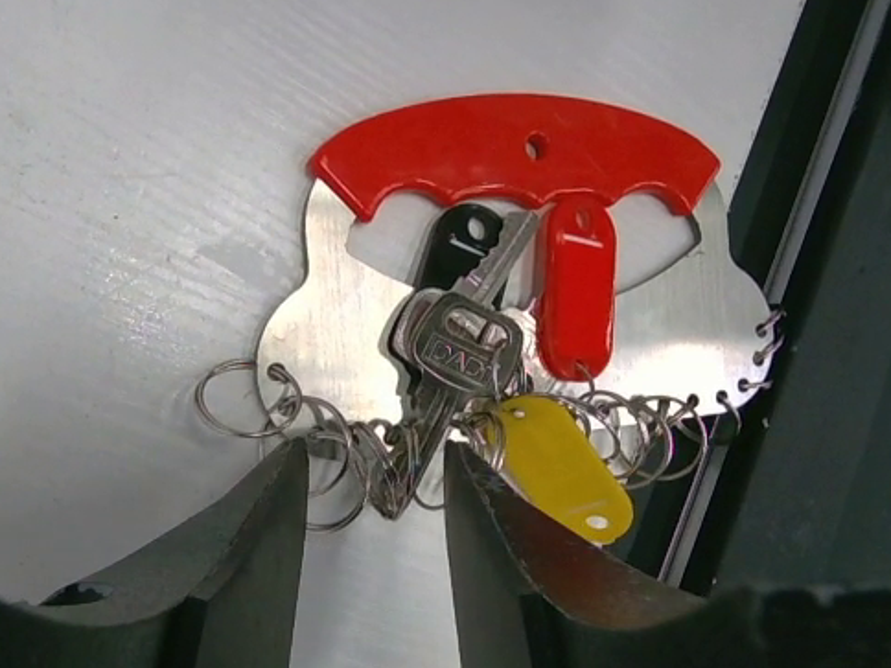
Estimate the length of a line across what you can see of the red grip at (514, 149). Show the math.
Actual span ≈ 2.7 cm
Opposite edges: (513, 94), (515, 200)
Apparent span = √((515 − 513)² + (200 − 94)²) = 106 px
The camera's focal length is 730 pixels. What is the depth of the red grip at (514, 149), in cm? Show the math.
Depth = focal length × actual span / apparent span = 730 × 2.7 / 106 = 18.6 cm
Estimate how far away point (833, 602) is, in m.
0.034
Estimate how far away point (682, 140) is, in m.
0.197
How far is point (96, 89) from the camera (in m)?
0.156
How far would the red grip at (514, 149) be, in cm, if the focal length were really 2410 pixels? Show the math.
Depth = focal length × actual span / apparent span = 2410 × 2.7 / 106 = 61.4 cm
